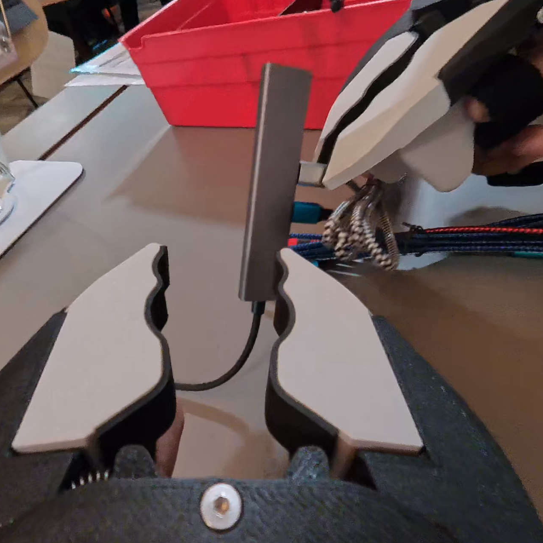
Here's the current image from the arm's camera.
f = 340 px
closest to lens, the spot at pixel (432, 182) or the spot at pixel (171, 343) = spot at pixel (432, 182)
the slim dark grey hub at pixel (274, 173) depth from viewpoint (cm) = 15.5
real distance the spot at pixel (272, 122) to the spot at pixel (286, 27) (cm) = 18.3
the spot at pixel (526, 313) camera depth (cm) = 20.1
Distance (the spot at pixel (432, 182), the spot at pixel (171, 343)) (cm) = 17.4
